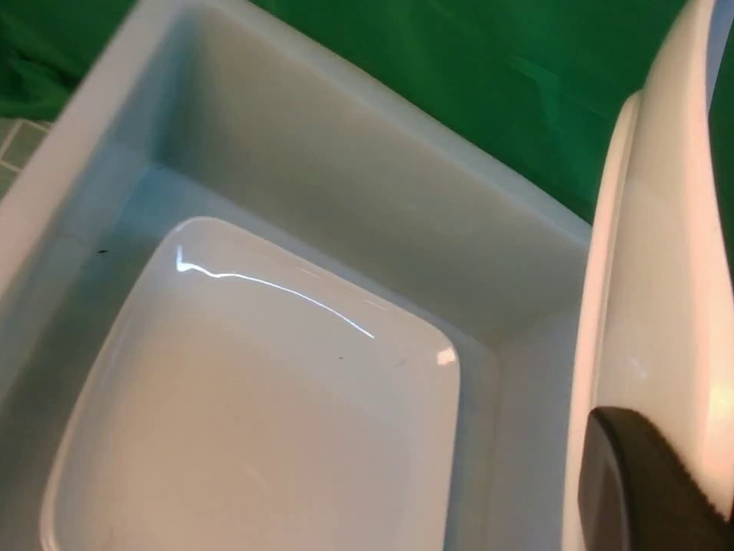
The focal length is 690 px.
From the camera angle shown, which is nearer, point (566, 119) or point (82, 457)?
point (82, 457)

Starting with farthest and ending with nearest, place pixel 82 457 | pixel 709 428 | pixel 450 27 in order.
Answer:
pixel 450 27 > pixel 82 457 > pixel 709 428

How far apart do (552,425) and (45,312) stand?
1.111 ft

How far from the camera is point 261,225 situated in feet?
1.66

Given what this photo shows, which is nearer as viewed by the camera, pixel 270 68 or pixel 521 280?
pixel 270 68

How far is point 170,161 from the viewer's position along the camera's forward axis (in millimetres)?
486

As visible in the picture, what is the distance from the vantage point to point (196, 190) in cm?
49.7

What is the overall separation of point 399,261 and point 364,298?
0.182 ft

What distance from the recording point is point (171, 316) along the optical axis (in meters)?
0.42

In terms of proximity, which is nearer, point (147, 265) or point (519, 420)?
point (147, 265)

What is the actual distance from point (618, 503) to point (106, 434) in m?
0.33

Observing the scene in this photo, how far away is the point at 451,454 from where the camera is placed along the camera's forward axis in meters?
0.48

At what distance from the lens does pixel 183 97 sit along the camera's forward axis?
44.3cm

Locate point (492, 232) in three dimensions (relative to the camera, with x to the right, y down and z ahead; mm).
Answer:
(88, -30, 483)

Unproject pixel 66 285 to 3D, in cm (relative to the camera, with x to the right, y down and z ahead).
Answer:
(-17.4, 0.6, 40.6)

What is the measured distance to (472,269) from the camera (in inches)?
20.32

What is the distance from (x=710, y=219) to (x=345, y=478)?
36.6 centimetres

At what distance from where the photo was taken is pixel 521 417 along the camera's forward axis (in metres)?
0.53

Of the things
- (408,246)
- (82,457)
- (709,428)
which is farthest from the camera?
(408,246)

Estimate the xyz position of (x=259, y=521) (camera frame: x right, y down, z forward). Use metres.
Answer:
(-0.062, 0.141, 0.398)

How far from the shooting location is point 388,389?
476 millimetres

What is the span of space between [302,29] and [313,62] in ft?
0.10

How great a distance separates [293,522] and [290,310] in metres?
0.13
